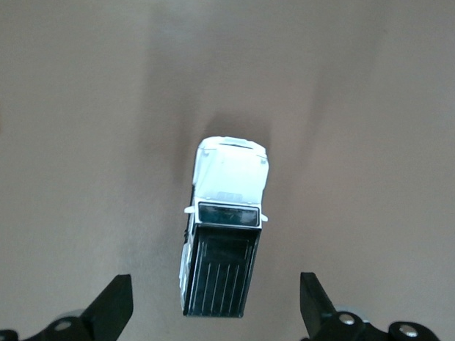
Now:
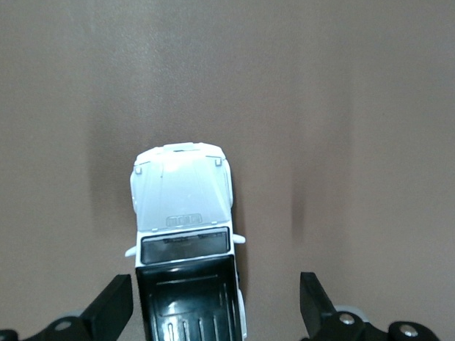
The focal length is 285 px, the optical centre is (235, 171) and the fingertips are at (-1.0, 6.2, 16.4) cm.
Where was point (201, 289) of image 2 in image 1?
[234, 246]
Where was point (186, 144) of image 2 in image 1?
[241, 140]
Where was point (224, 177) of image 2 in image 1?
[264, 172]
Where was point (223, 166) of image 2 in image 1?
[265, 164]
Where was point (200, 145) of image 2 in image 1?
[252, 144]
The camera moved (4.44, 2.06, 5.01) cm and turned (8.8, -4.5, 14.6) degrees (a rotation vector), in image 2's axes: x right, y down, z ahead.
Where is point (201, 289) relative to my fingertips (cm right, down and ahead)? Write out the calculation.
Same point in image 1: (234, 246)
Lens distortion: small
With the camera's turn undone = (234, 246) rotated by (-8.8, 4.5, -14.6) degrees = (283, 290)
Disparity in x = 283 − 201 = 82 px
Pixels from centre = 283 − 235 = 48 px
Depth = (focal length × move right − pixels from centre × move ahead) / disparity = (285 × 4.44 − 48 × 5.01) / 82 = (1265.4 − 240.48) / 82 = 1024.92 / 82 = 12.5 cm
Right of the camera = (x − centre x) × depth / focal length = (201 − 235) × 12.5 / 285 = -1.5 cm
Down from the camera = (y − centre y) × depth / focal length = (289 − 171) × 12.5 / 285 = 5.2 cm
From the fingertips = (right, down, depth) − fingertips = (-1.5, 5.2, 12.5) − (-1.0, 6.2, 16.4) = (-0.5, -1.0, -3.9) cm
Would the fingertips close on that exact spot? maybe
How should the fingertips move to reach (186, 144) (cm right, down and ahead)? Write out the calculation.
Same point in image 1: (241, 140)
Lens distortion: small
With the camera's turn undone = (241, 140) rotated by (-8.8, 4.5, -14.6) degrees = (261, 180)
Disparity in x = 261 − 186 = 75 px
Pixels from centre = 261 − 235 = 26 px
Depth = (focal length × move right − pixels from centre × move ahead) / disparity = (285 × 4.44 − 26 × 5.01) / 75 = (1265.4 − 130.26) / 75 = 1135.14 / 75 = 15.1 cm
Right of the camera = (x − centre x) × depth / focal length = (186 − 235) × 15.1 / 285 = -2.6 cm
Down from the camera = (y − centre y) × depth / focal length = (144 − 171) × 15.1 / 285 = -1.4 cm
From the fingertips = (right, down, depth) − fingertips = (-2.6, -1.4, 15.1) − (-1.0, 6.2, 16.4) = (-1.6, -7.6, -1.3) cm
Would the fingertips close on that exact spot? no
